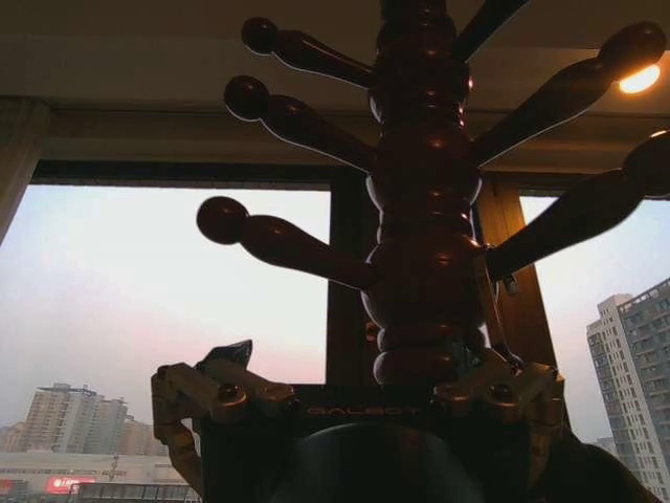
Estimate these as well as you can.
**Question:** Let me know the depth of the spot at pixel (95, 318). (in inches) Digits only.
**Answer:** 54.0

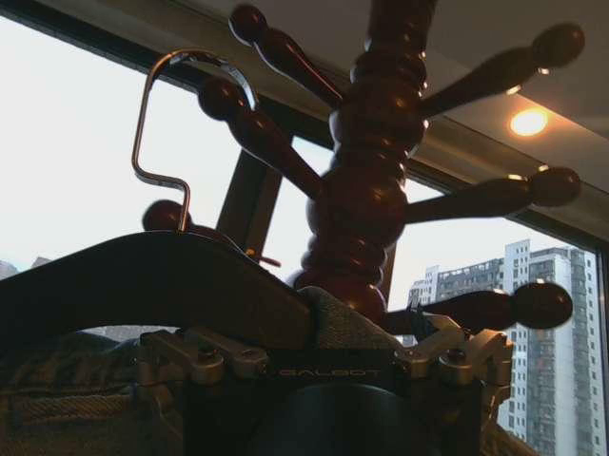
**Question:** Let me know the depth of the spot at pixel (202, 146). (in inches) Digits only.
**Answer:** 54.7

